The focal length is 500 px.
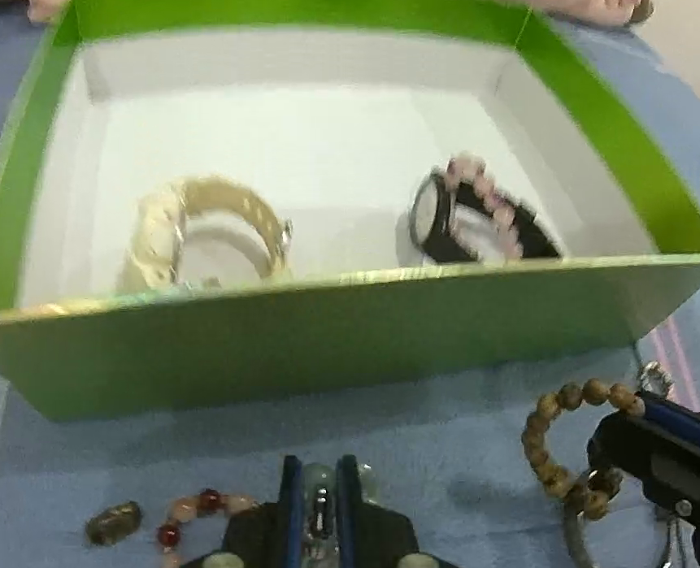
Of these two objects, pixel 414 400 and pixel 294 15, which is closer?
pixel 414 400

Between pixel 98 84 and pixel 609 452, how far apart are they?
0.30 meters

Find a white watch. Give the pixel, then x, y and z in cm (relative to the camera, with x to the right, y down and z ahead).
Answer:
(202, 234), at (-6.3, -2.2, 21.1)

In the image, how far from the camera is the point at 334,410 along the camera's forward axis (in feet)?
0.58

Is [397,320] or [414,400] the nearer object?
[397,320]

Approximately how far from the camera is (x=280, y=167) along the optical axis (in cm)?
24.2

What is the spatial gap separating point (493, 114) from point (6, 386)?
311 millimetres

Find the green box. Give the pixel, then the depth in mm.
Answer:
(357, 348), 153 mm

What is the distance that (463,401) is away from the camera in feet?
0.62

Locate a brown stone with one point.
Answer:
(113, 522)

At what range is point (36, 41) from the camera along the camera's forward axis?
0.973 feet

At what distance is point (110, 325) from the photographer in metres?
0.11

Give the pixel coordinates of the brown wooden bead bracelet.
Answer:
(560,453)

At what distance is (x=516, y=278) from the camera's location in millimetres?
139

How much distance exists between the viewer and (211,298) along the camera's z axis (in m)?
0.11

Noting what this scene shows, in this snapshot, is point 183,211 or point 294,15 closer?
point 183,211

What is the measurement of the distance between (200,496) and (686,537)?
0.21m

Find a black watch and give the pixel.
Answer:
[479,226]

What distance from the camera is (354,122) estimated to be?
0.901 ft

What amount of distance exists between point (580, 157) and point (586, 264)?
0.15m

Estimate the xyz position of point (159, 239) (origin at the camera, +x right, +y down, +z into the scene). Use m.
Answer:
(-0.062, -0.016, 0.156)

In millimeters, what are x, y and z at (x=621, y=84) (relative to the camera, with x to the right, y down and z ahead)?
(271, -206, 418)
